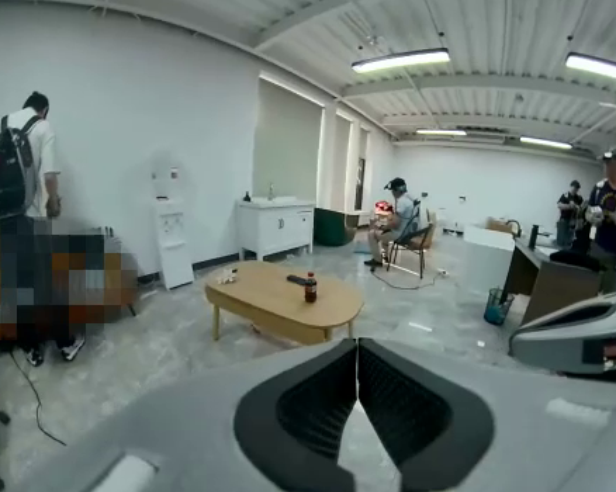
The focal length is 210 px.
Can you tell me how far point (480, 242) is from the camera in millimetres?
1945

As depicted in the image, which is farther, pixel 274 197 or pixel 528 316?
pixel 274 197

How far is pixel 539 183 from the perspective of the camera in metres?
2.976

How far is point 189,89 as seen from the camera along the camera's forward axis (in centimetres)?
194.8

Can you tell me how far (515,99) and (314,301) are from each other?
14.669ft

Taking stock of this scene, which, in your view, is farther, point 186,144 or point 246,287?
point 186,144

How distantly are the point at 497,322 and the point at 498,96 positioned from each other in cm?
374.1

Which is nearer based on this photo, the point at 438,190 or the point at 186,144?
the point at 186,144

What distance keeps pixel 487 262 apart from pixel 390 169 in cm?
449.7

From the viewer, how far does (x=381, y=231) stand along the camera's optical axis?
2.603 meters

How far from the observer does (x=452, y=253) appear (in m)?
3.364

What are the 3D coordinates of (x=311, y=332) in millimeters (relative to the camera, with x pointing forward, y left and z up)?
(947, -6, -393)

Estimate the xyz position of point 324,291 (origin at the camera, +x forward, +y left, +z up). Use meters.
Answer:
(1.234, -0.089, -0.267)

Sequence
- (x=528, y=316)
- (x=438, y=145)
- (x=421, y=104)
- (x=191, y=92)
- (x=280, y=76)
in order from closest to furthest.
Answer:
(x=528, y=316) → (x=191, y=92) → (x=280, y=76) → (x=421, y=104) → (x=438, y=145)

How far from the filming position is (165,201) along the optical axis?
6.288 ft

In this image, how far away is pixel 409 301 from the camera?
1.900 m

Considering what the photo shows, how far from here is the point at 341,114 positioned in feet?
13.130

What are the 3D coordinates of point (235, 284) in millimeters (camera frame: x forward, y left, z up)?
(1291, 437, -231)

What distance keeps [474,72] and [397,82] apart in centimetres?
123.6

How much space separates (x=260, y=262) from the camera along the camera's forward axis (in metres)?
1.671

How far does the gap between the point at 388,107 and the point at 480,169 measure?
8.995 ft

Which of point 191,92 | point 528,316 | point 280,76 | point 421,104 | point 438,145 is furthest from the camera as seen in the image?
point 438,145

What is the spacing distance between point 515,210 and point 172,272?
21.333 ft
